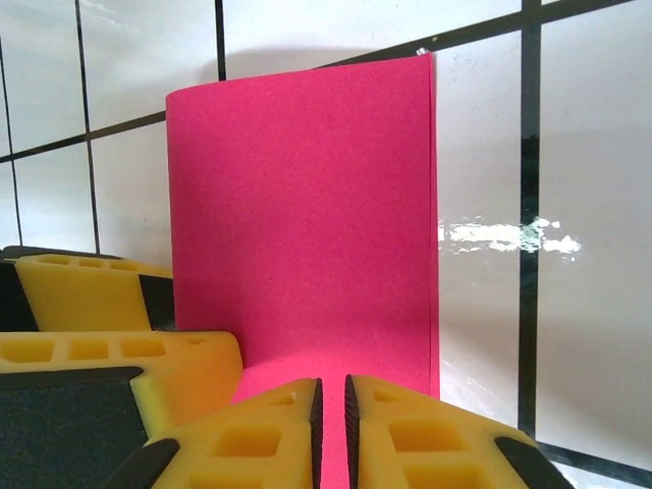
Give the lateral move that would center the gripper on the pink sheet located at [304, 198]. Left 0.8 centimetres
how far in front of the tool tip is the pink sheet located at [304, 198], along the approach About 4.1 centimetres
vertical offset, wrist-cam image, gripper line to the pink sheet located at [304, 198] Up 3.4 centimetres
